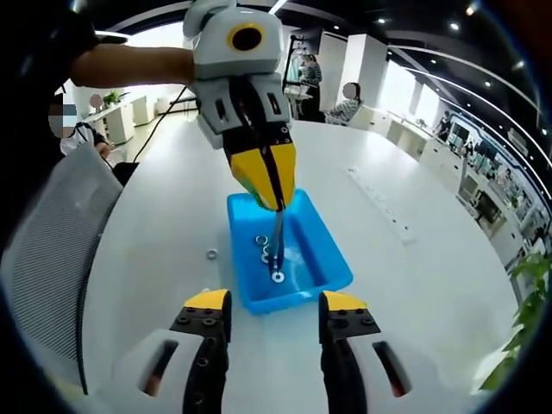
- Tell me how much more distant point (176,115) is than point (342,113).
(A) 5 feet (B) 2 feet (C) 3 feet (D) 7 feet
- A
- Tell me the distance from the viewpoint to point (289,219). No need to be exact.
- 1 foot.
- which is nearer, point (386,281) or point (325,97)
(A) point (386,281) (B) point (325,97)
- A
